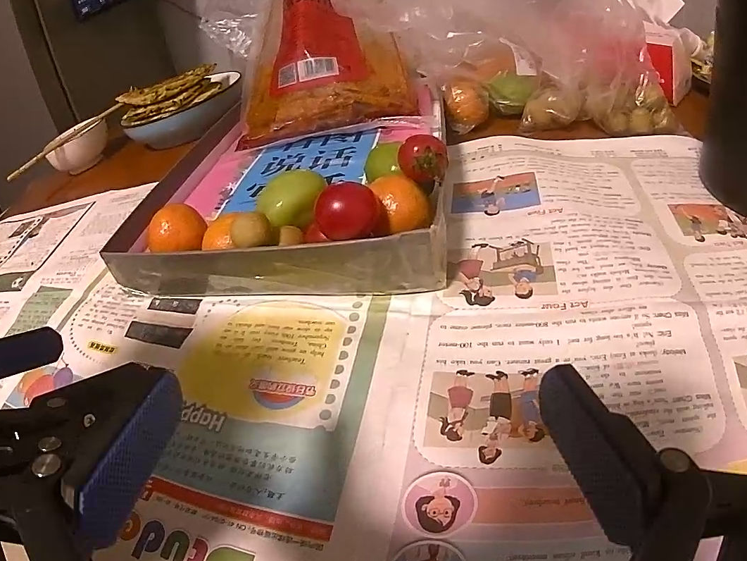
Q: Would the red tomato @ (x=346, y=211) turn out too wide for fingers spreading to 0.08 metres?
Options: No | Yes
A: No
Q: With respect to the red tomato @ (x=346, y=211), what is the relative position of the grey cardboard tray @ (x=408, y=262) along the camera's left/right, up/down and forward/back axes?
Options: 0.031 metres to the left / 0.024 metres up / 0.009 metres forward | 0.031 metres to the left / 0.024 metres down / 0.009 metres forward | 0.031 metres to the right / 0.024 metres down / 0.009 metres forward | 0.031 metres to the right / 0.024 metres up / 0.009 metres forward
A: 0.031 metres to the right / 0.024 metres down / 0.009 metres forward
